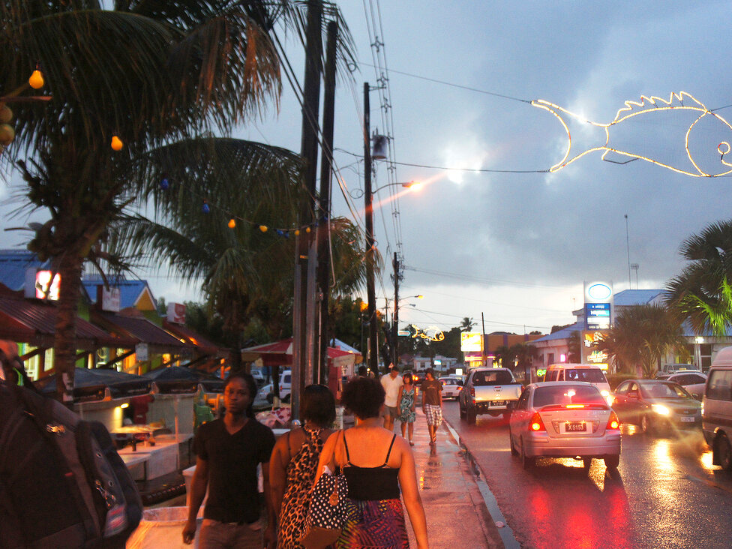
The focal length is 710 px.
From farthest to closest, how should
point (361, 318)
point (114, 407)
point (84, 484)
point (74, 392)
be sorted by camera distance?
point (361, 318)
point (114, 407)
point (74, 392)
point (84, 484)

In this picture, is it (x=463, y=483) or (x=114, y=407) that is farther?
(x=114, y=407)

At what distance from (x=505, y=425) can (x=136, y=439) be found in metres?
13.6

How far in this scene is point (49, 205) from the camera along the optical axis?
8.23 meters

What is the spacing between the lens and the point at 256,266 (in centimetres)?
1832

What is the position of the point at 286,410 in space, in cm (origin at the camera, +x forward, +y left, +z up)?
(1068, 119, -203)

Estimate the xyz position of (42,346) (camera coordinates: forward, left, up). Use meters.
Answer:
(17.53, 7.88, -1.74)

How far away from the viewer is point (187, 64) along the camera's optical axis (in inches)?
278

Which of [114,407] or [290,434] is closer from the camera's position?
[290,434]

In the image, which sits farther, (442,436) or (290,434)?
(442,436)

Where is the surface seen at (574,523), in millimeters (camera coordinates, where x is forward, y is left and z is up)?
(8313, -2444, -2920)

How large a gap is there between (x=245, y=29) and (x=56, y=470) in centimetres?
540

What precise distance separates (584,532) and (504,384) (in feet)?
58.2

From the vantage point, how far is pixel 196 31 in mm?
7037

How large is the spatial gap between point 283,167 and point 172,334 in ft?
69.2

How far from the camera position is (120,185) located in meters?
8.42

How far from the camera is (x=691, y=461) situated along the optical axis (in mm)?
13113

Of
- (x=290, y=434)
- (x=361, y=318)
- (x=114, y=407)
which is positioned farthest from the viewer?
(x=361, y=318)

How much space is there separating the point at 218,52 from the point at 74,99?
1.64 m

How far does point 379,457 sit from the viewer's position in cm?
397

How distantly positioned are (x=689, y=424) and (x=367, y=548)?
55.7 ft

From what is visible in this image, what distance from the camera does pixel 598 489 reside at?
10454 millimetres

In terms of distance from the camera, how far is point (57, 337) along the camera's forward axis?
8.11 meters
